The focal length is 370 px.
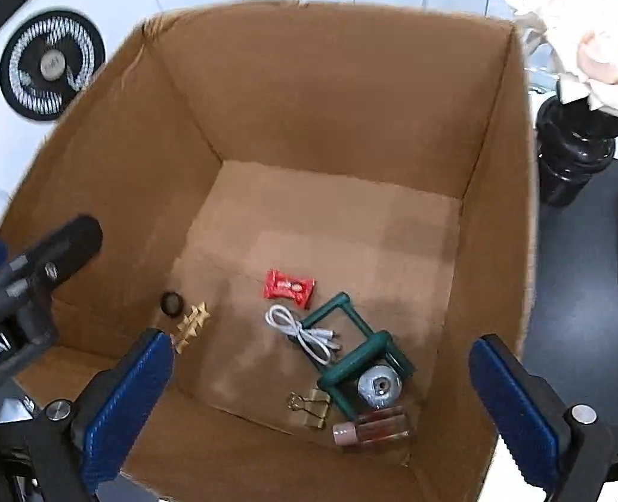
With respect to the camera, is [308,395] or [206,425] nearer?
[206,425]

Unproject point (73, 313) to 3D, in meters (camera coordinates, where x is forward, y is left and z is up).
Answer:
(0.263, 0.199, -0.056)

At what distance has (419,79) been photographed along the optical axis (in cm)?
23.0

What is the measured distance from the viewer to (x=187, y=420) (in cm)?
23.2

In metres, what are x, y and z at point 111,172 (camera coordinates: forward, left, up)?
(0.276, 0.168, 0.064)

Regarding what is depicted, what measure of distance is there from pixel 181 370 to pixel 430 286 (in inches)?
9.90

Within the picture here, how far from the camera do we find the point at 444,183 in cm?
33.7

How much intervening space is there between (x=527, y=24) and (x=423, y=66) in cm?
10.1

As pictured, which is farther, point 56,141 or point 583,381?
point 583,381

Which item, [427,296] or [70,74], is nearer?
[427,296]

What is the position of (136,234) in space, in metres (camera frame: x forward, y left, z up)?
(0.326, 0.165, 0.015)

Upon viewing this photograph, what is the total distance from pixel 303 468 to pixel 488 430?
0.422 ft

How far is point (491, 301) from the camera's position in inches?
6.15

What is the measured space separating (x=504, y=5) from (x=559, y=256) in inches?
35.41

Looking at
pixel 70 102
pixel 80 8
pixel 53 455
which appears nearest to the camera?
pixel 53 455

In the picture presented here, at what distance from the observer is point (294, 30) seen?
0.223 m

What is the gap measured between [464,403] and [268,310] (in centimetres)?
19.1

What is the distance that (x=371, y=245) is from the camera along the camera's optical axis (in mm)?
350

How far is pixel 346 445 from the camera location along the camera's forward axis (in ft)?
0.918

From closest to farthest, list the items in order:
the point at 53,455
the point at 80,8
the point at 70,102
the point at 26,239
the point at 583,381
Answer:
the point at 53,455 < the point at 26,239 < the point at 583,381 < the point at 70,102 < the point at 80,8

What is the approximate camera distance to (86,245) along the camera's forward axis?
0.422ft

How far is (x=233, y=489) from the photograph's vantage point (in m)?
0.133

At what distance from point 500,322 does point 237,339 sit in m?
0.255
